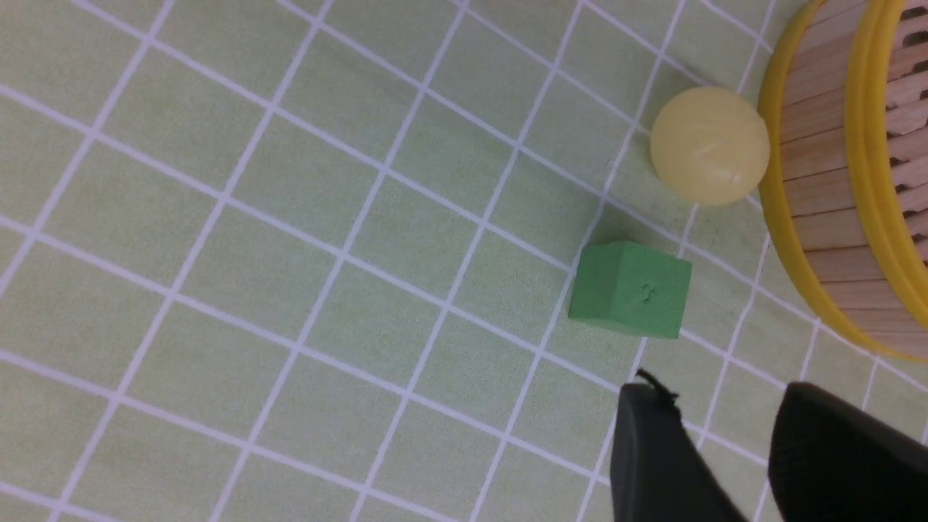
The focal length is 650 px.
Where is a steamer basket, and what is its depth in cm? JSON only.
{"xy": [845, 82], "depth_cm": 29.8}
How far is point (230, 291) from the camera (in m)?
0.24
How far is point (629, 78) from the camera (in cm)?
31.6
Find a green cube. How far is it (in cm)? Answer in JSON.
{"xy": [633, 280], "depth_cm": 26.8}
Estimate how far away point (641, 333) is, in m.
0.28
